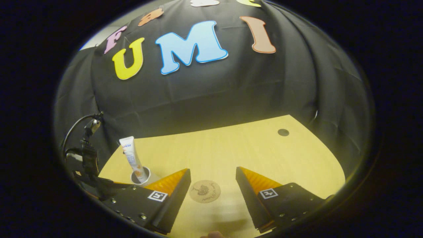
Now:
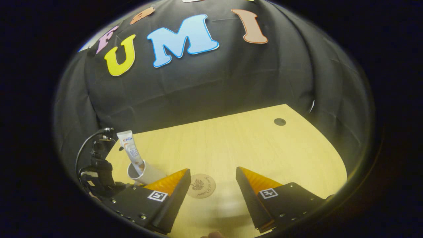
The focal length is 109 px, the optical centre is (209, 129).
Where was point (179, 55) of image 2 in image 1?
[188, 63]
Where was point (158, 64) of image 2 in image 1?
[166, 71]
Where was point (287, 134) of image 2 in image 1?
[290, 144]
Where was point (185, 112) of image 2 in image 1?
[192, 120]
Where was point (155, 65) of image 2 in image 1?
[163, 72]
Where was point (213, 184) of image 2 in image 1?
[218, 190]
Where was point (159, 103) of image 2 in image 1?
[166, 110]
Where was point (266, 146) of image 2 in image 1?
[270, 156]
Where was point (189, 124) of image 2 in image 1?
[195, 132]
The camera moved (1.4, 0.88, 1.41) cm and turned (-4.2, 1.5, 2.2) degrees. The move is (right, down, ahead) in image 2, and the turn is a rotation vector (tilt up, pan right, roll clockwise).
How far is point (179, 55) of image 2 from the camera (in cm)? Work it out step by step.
Same point in image 1: (188, 63)
Lens distortion: too large to triangulate
Estimated depth ≈ 39.5 cm
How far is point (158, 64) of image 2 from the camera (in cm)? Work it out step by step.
Same point in image 1: (166, 71)
Lens distortion: too large to triangulate
Estimated depth ≈ 42.5 cm
